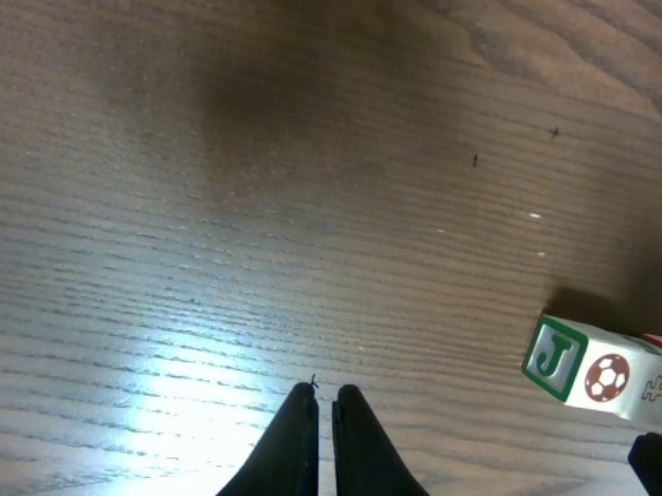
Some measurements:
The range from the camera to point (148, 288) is 16.3cm.
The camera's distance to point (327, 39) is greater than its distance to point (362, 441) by 9.3cm.
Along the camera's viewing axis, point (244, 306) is 17.3cm out.
